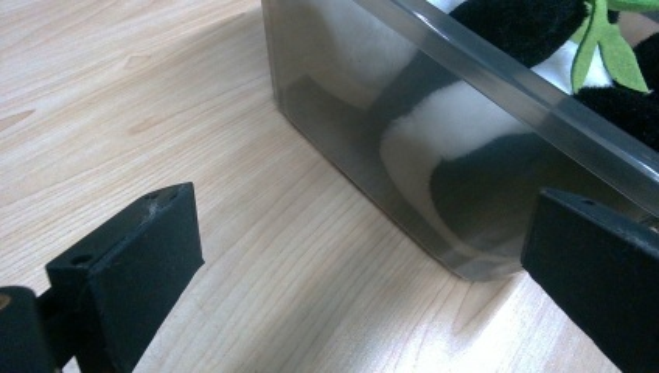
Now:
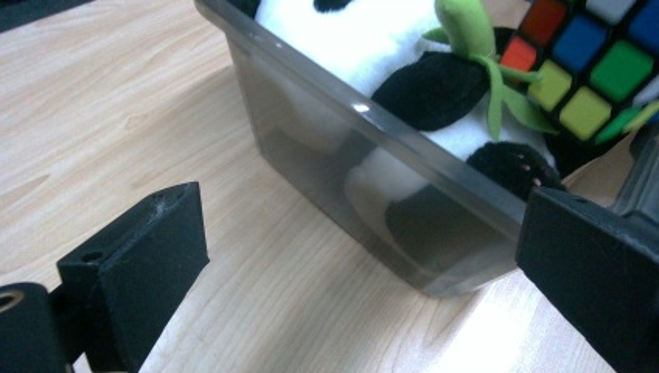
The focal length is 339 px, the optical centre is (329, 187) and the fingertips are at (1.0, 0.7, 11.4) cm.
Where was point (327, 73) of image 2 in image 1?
out of view
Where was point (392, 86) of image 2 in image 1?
[469, 9]
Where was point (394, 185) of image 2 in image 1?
[453, 136]
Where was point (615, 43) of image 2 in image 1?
out of view
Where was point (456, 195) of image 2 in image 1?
[559, 140]
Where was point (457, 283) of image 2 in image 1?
[498, 265]
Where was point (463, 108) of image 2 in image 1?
[548, 48]
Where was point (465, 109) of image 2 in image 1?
[549, 50]
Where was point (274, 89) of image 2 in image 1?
[310, 18]
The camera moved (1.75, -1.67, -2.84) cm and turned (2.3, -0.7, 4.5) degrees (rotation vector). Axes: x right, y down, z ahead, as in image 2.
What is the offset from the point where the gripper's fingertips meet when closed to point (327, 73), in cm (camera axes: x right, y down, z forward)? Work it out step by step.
Match in image 1: out of view, so can't triangulate
Depth ~ 13.9 cm
Right of the camera = (x - centre x) * depth / focal length = (327 - 329) * 13.9 / 339 = -0.1 cm
Down from the camera = (y - centre y) * depth / focal length = (73 - 187) * 13.9 / 339 = -4.7 cm
Offset = (right, down, depth) - fingertips = (-0.1, -4.7, 13.9) - (1.0, 0.7, 11.4) = (-1.1, -5.4, 2.5) cm
Would closing now pinch that exact spot? no
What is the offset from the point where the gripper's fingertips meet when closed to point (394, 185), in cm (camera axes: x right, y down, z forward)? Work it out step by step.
Match in image 1: (453, 136)
Lens distortion: small
Without the rotation = (453, 136) rotated by (-2.3, 0.7, -4.5) degrees = (453, 140)
Shift in x = 453 - 394 = 59 px
Pixels from centre = 453 - 329 = 124 px
Depth = (focal length * move right - pixels from centre * move ahead) / shift = (339 * 1.75 - 124 * (-2.84)) / 59 = (593.25 - (-352.16)) / 59 = 945.41 / 59 = 16.0 cm
Right of the camera = (x - centre x) * depth / focal length = (394 - 329) * 16.0 / 339 = 3.1 cm
Down from the camera = (y - centre y) * depth / focal length = (185 - 187) * 16.0 / 339 = -0.1 cm
Offset = (right, down, depth) - fingertips = (3.1, -0.1, 16.0) - (1.0, 0.7, 11.4) = (2.1, -0.8, 4.6) cm
Would closing now pinch that exact spot? no
